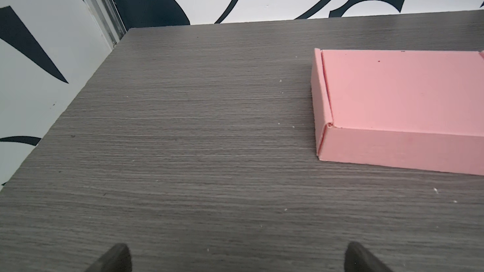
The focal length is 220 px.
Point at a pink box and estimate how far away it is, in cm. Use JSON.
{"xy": [439, 111], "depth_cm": 16.9}
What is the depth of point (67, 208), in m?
0.20
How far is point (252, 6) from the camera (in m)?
0.41
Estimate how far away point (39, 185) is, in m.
0.22
